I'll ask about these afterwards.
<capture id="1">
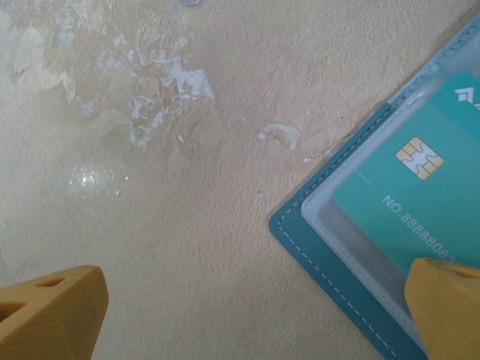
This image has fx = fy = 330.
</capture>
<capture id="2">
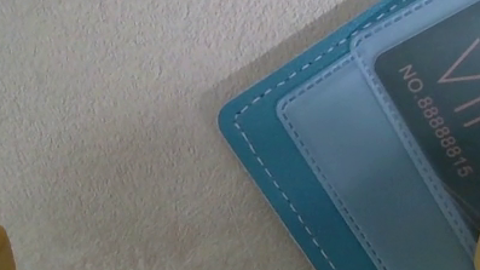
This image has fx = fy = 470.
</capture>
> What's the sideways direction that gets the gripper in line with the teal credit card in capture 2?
right
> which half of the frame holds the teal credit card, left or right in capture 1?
right
